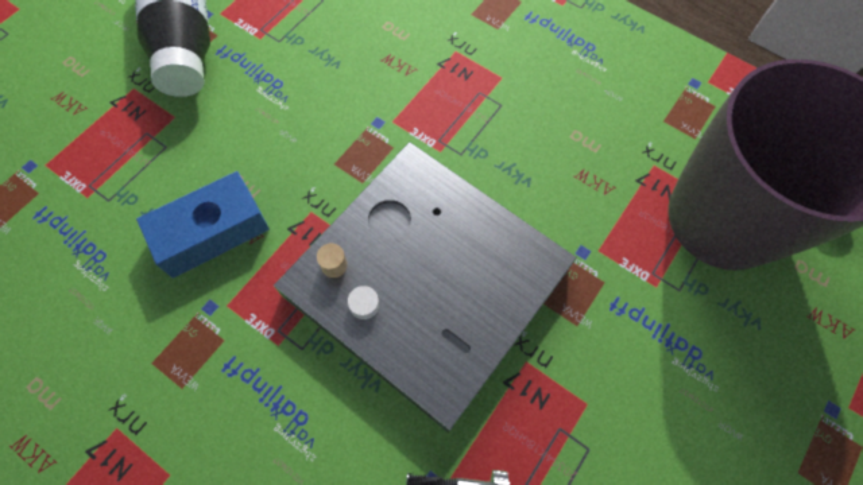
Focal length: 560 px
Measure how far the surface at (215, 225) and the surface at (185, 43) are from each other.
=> 12 centimeters.
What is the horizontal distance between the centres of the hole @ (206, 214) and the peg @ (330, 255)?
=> 8 centimeters.
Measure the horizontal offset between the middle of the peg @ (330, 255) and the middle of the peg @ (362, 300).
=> 3 centimeters.
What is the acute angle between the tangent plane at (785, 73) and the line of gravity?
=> 2°.
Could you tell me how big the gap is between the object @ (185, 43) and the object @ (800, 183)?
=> 29 centimeters.
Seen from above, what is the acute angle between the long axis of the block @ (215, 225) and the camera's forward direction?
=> 56°.
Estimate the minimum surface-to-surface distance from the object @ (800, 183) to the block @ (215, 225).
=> 24 centimeters.
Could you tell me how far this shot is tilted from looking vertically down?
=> 23°.
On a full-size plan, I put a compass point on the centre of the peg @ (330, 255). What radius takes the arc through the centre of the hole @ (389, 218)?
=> 4 centimeters.
